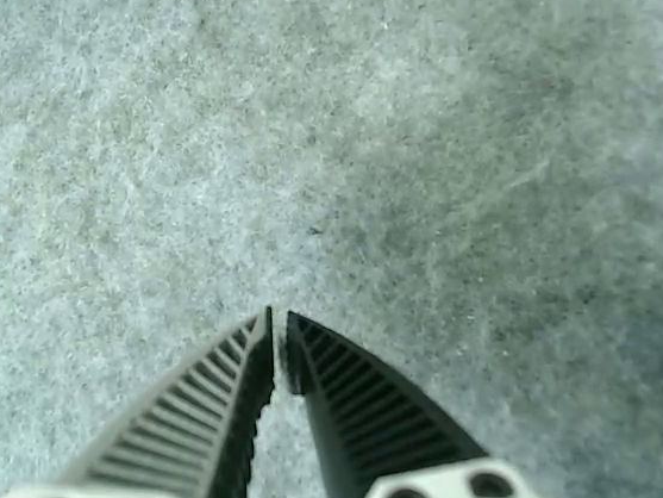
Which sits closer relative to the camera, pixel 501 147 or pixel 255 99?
pixel 501 147

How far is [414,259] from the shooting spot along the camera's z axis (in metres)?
0.155

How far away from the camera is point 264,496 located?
0.166 meters

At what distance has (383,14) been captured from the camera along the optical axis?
164 millimetres

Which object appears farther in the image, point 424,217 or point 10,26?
point 10,26

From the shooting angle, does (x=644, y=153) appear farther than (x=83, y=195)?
No

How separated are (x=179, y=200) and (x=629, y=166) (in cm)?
13.8

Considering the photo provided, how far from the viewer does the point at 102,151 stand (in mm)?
200

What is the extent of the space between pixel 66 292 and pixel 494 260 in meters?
0.154

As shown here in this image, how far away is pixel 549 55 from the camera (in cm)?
14.7

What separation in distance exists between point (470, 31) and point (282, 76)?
0.060 meters

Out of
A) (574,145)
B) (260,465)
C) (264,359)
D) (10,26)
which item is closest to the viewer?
(264,359)

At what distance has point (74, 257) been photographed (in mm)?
201

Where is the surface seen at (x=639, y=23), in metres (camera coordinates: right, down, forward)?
(0.080, -0.059, 0.139)

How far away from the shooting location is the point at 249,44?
18.1cm

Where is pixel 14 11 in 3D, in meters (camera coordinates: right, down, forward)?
(-0.132, -0.099, 0.222)

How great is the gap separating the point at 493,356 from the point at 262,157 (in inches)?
3.69

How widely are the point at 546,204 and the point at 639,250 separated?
0.025 meters

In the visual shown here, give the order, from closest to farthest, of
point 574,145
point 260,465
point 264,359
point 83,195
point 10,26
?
point 264,359
point 574,145
point 260,465
point 83,195
point 10,26

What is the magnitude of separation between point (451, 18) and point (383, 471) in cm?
12.9

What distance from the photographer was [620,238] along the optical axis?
13.7cm

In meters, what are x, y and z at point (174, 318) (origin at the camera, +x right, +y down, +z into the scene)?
(-0.053, 0.024, 0.184)

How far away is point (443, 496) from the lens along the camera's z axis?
0.242 ft
